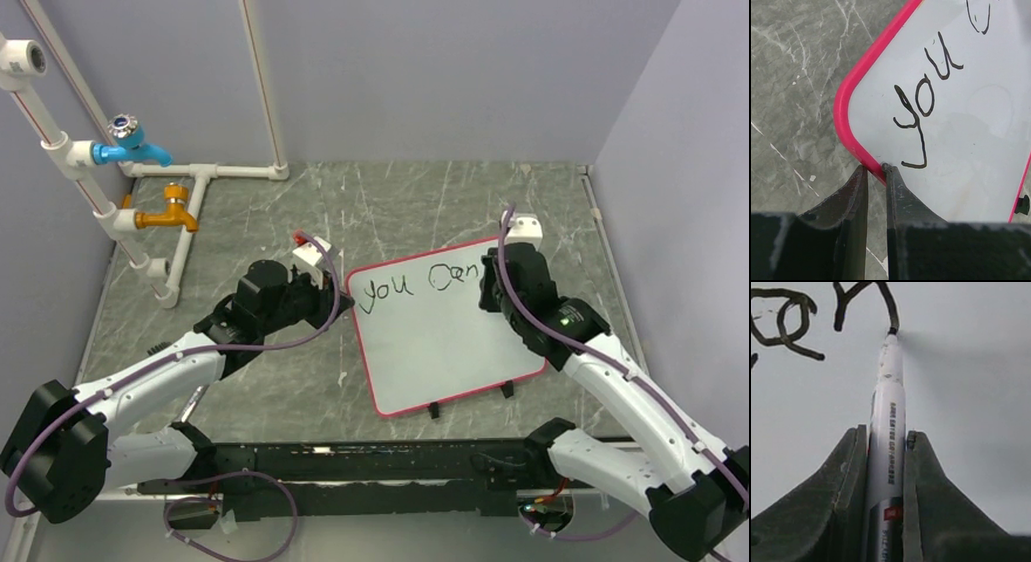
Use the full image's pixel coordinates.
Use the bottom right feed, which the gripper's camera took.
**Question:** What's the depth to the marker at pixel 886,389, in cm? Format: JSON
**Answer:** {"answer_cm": 15.7}

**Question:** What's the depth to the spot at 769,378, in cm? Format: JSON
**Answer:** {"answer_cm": 20.6}

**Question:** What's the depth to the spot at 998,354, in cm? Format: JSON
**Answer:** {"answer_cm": 20.2}

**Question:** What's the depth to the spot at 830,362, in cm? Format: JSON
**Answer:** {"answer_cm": 20.2}

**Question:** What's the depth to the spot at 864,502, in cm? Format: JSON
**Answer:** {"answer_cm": 9.3}

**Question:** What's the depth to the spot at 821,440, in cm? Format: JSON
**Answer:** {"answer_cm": 22.0}

